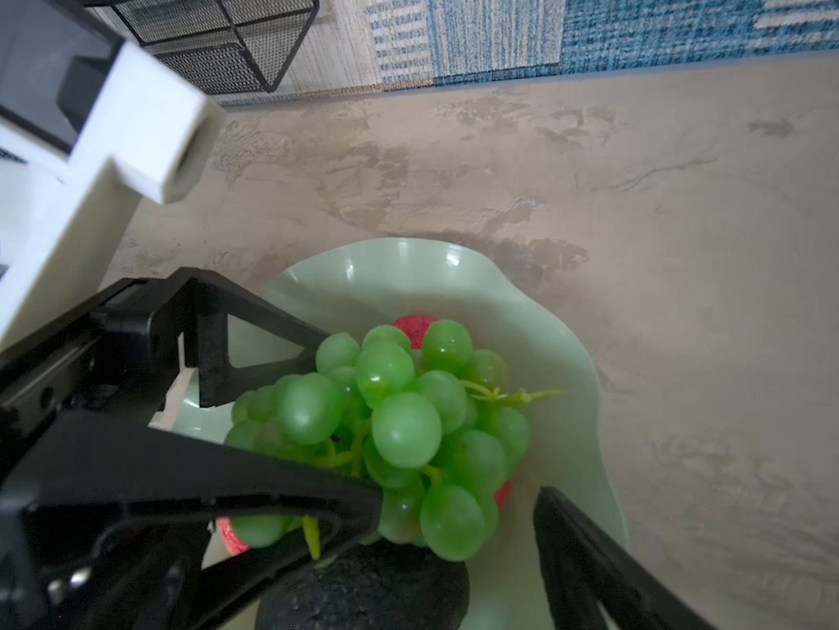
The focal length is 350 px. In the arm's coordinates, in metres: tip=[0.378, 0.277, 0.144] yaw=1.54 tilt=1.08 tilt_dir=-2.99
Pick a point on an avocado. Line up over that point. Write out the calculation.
Avocado: at (364, 595)
Going straight down, the gripper lands at: (397, 522)
Offset right in the picture ≈ -0.016 m
Offset up in the picture ≈ -0.020 m
Picture right, in the arm's axes = (cos(yaw), sin(yaw)) = (cos(1.54), sin(1.54)) = (0.031, 1.000)
Picture up, in the arm's axes = (-sin(yaw), cos(yaw)) = (-1.000, 0.031)
Move = offset right * picture right + offset up * picture up = -0.016 * (0.031, 1.000) + (-0.020) * (-1.000, 0.031) = (0.020, -0.017) m
Target = tip + move = (0.378, 0.277) + (0.020, -0.017) = (0.398, 0.260) m
Length of the move = sqrt(0.020^2 + (-0.017)^2) = 0.026 m
Lined up to begin with (within 0.02 m)? 0.026 >= 0.02, so no
